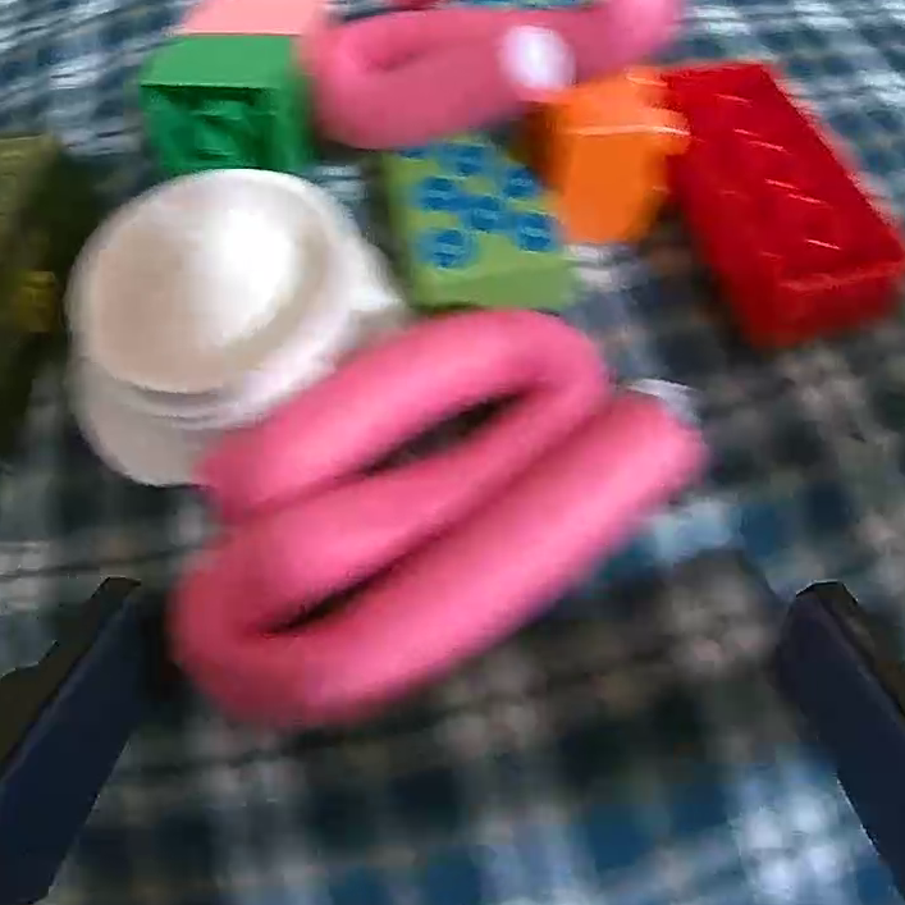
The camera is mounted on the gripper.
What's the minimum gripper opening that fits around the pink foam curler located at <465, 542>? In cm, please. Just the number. 4.7
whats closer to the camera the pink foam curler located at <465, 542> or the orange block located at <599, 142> pink foam curler
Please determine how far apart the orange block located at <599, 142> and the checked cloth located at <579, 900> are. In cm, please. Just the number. 12.7
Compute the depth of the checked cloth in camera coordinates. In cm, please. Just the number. 9.4
